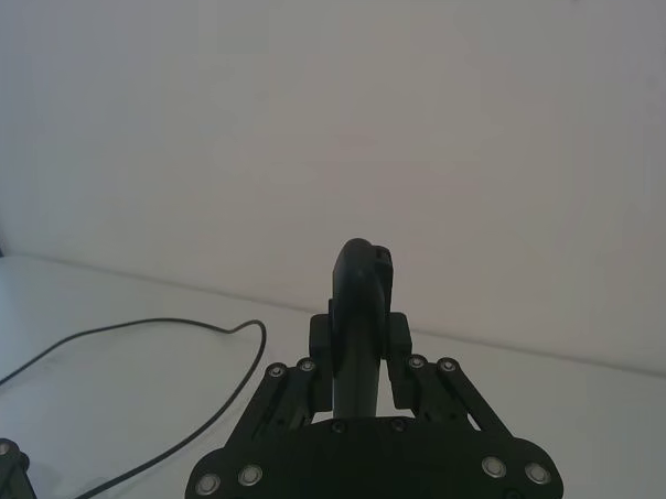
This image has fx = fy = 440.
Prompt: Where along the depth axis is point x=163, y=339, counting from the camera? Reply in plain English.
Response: Looking through the camera, point x=163, y=339 is about 56.1 cm away.

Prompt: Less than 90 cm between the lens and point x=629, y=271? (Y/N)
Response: Y

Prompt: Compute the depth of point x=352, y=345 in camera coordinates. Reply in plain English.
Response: Along the camera's viewing axis, point x=352, y=345 is 15.5 cm out.

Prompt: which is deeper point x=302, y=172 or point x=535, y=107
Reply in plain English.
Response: When point x=302, y=172 and point x=535, y=107 are compared by camera distance, the farther is point x=302, y=172.

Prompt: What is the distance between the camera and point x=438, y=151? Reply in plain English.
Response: As far as I can tell, point x=438, y=151 is 45.1 cm from the camera.

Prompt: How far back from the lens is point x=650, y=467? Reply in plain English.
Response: From the viewpoint of this photo, point x=650, y=467 is 35.7 cm away.

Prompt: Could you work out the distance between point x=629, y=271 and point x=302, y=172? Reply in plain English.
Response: The real-world distance between point x=629, y=271 and point x=302, y=172 is approximately 36.8 cm.

